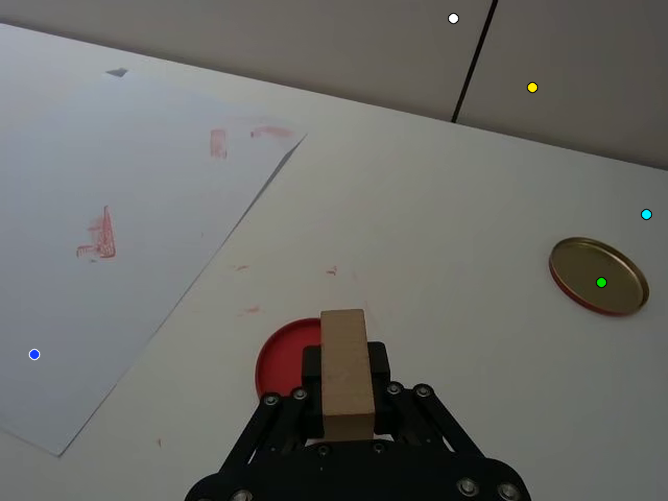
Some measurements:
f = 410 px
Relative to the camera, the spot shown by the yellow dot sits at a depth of 36.5 centimeters.
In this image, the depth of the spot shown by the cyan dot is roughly 34.3 centimeters.
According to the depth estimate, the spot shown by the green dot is 28.5 centimeters from the camera.
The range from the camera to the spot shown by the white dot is 34.0 centimeters.
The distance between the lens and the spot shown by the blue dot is 21.8 centimeters.
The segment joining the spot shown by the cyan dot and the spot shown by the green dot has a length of 10.9 centimeters.
